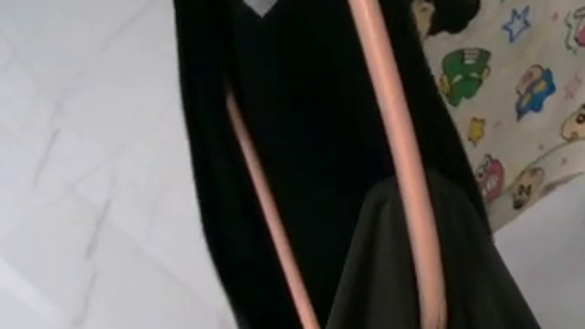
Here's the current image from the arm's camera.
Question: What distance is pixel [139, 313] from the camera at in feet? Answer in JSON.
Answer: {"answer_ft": 4.3}

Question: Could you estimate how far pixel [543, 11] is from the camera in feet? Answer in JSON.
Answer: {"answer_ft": 1.5}

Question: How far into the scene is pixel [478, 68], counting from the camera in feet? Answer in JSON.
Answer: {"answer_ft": 1.5}

